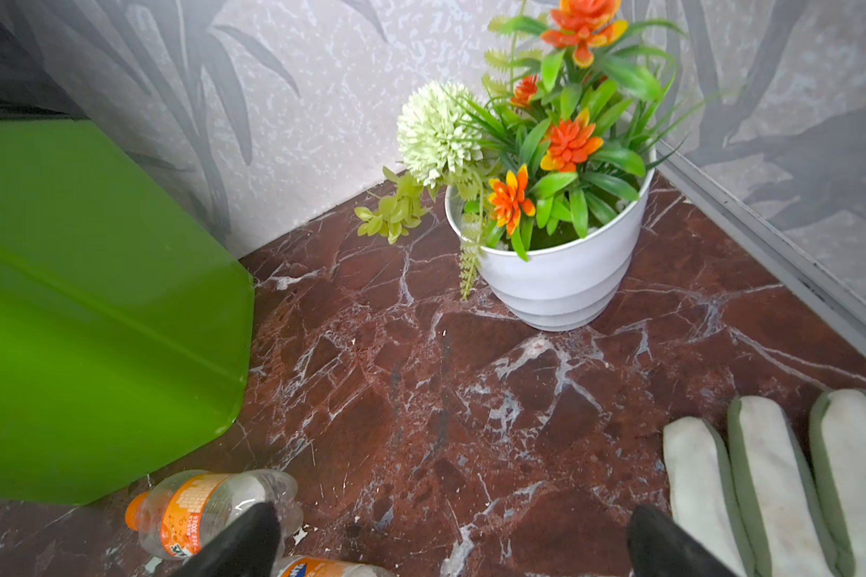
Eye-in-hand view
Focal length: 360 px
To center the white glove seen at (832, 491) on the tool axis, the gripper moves 19.5 centimetres right and 6.6 centimetres down.
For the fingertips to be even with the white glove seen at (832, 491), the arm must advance 5.9 centimetres.
